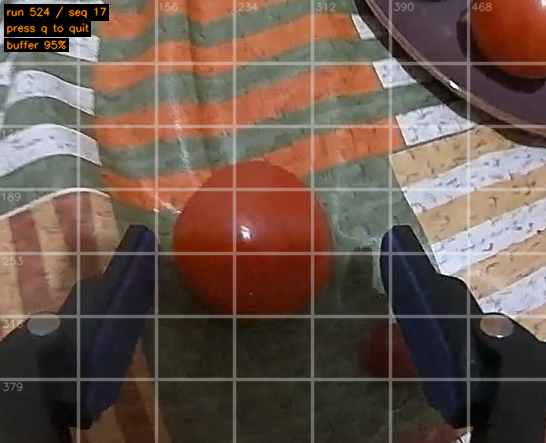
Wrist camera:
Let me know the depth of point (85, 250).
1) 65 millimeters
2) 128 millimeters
2) 128 millimeters
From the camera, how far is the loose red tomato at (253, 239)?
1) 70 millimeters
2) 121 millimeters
2) 121 millimeters
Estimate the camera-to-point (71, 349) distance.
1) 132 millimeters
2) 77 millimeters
2) 77 millimeters
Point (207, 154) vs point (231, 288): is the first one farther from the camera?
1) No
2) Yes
2) Yes
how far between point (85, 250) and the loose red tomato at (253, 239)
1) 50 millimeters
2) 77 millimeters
1) 50 millimeters
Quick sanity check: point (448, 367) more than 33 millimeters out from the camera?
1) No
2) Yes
2) Yes
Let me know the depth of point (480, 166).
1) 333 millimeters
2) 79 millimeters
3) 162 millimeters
3) 162 millimeters
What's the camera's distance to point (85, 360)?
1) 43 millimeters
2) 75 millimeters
2) 75 millimeters
